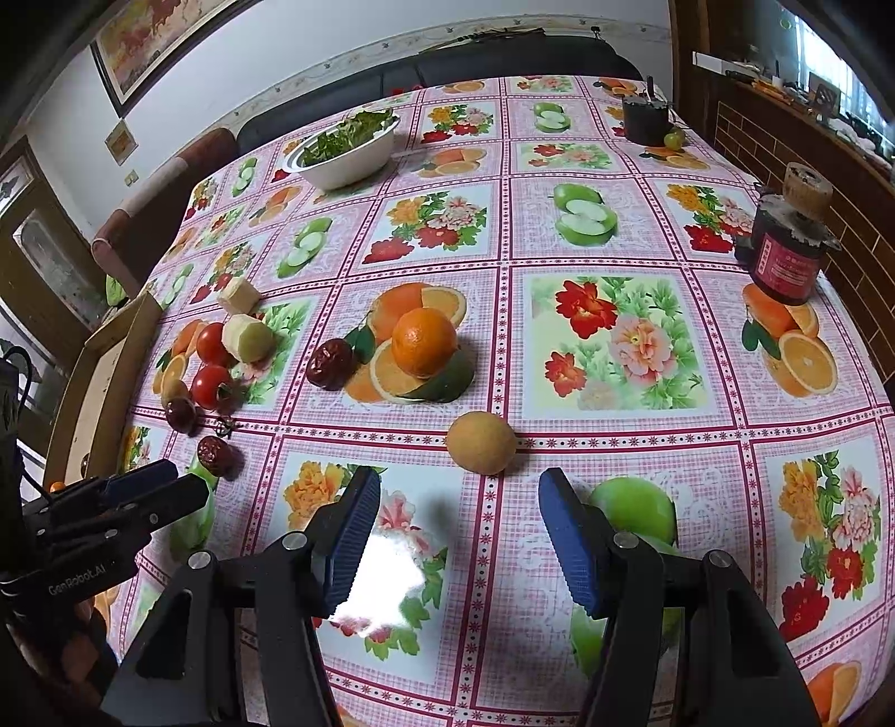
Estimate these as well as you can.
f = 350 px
Suppose someone rolled the dark cup directly at the tan round fruit @ (481,442). Would it head toward the left or right of the photo? Answer: left
Two claims: the tan round fruit @ (481,442) is to the left of the dark cup, or the tan round fruit @ (481,442) is to the right of the dark cup, from the camera's view. Which direction appears in the false claim: left or right? Answer: right
